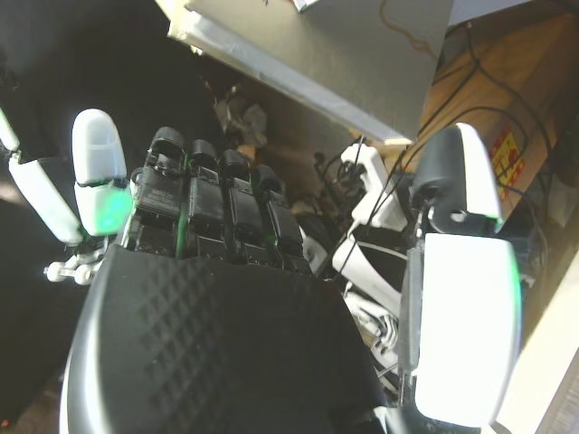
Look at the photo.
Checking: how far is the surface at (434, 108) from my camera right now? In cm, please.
55.7 cm
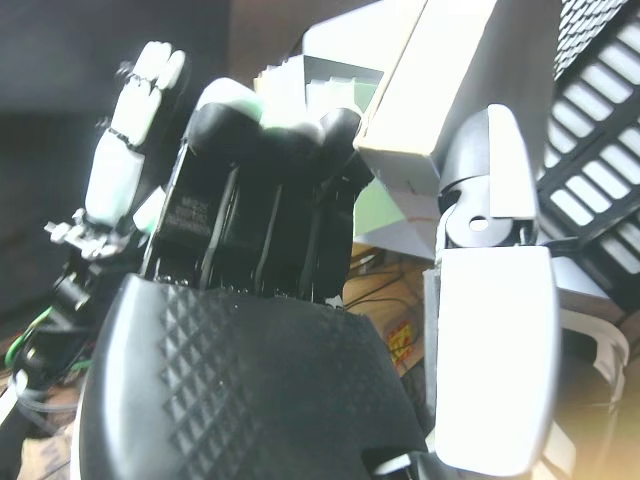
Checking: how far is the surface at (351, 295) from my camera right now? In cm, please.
86.2 cm
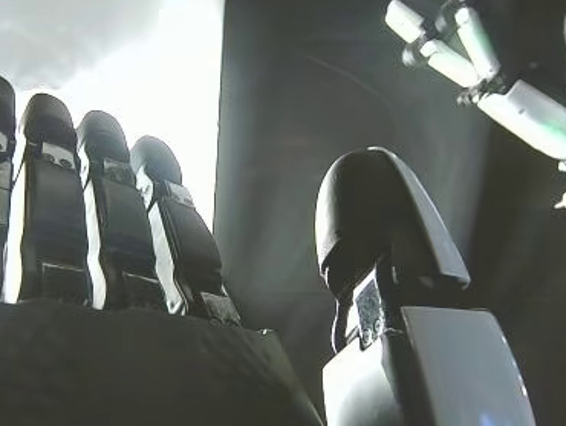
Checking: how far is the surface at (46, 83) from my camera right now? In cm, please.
52.0 cm
